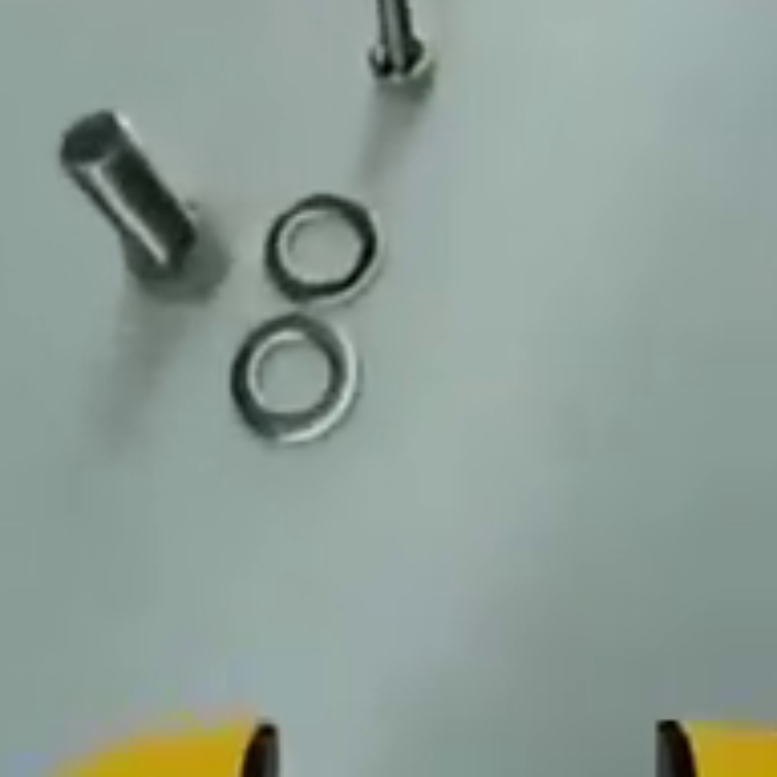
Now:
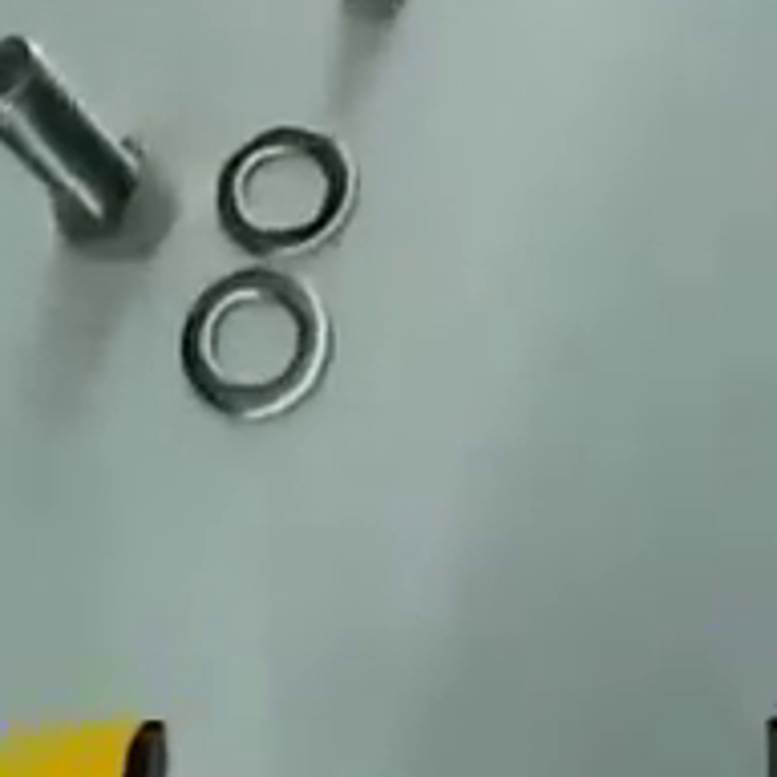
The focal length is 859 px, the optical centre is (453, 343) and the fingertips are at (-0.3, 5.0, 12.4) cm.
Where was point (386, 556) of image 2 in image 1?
[401, 570]
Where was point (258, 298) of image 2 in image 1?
[298, 340]
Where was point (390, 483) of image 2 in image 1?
[407, 506]
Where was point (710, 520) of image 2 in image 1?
[677, 557]
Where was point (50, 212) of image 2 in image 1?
[120, 256]
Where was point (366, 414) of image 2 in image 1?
[391, 449]
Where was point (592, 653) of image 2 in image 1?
[575, 668]
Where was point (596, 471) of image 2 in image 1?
[584, 507]
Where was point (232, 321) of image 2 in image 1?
[275, 359]
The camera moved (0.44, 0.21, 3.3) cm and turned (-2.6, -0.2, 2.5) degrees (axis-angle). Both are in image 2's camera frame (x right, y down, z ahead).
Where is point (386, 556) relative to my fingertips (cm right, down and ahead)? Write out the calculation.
Match in image 1: (401, 570)
Lens distortion: small
With the camera's turn undone = (401, 570) rotated by (2.6, 0.2, -2.5) degrees = (414, 531)
Shift in x = 414 - 386 = 28 px
Pixels from centre = 414 - 453 = -39 px
Depth = (focal length × move right - pixels from centre × move ahead) / shift = (859 × 0.44 - (-39) × 3.3) / 28 = (377.96 - (-128.7)) / 28 = 506.66 / 28 = 18.1 cm
Right of the camera = (x - centre x) × depth / focal length = (386 - 453) × 18.1 / 859 = -1.4 cm
Down from the camera = (y - centre y) × depth / focal length = (556 - 343) × 18.1 / 859 = 4.5 cm
From the fingertips = (right, down, depth) - fingertips = (-1.4, 4.5, 18.1) - (-0.3, 5.0, 12.4) = (-1.1, -0.5, 5.7) cm
Would closing now pinch that exact spot? no
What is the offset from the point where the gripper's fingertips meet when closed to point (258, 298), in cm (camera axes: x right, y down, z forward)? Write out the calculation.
Match in image 1: (298, 340)
Lens distortion: small
With the camera's turn undone = (298, 340) rotated by (2.6, 0.2, -2.5) degrees = (300, 308)
Shift in x = 300 - 258 = 42 px
Pixels from centre = 300 - 453 = -153 px
Depth = (focal length × move right - pixels from centre × move ahead) / shift = (859 × 0.44 - (-153) × 3.3) / 42 = (377.96 - (-504.9)) / 42 = 882.86 / 42 = 21.0 cm
Right of the camera = (x - centre x) × depth / focal length = (258 - 453) × 21.0 / 859 = -4.8 cm
Down from the camera = (y - centre y) × depth / focal length = (298 - 343) × 21.0 / 859 = -1.1 cm
From the fingertips = (right, down, depth) - fingertips = (-4.8, -1.1, 21.0) - (-0.3, 5.0, 12.4) = (-4.5, -6.1, 8.6) cm
Would closing now pinch that exact spot? no
